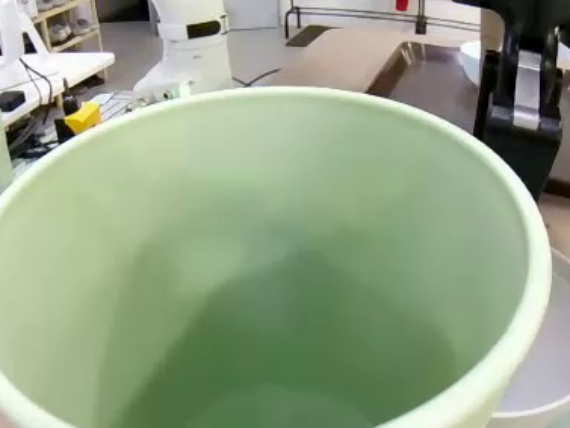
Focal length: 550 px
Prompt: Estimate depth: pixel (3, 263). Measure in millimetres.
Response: 79

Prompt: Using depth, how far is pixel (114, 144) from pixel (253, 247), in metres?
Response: 0.041

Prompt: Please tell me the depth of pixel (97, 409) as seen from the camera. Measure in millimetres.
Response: 107

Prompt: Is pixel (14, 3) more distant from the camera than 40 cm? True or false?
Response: True.

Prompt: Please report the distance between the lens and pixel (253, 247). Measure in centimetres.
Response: 12.7

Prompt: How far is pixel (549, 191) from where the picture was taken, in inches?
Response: 19.0

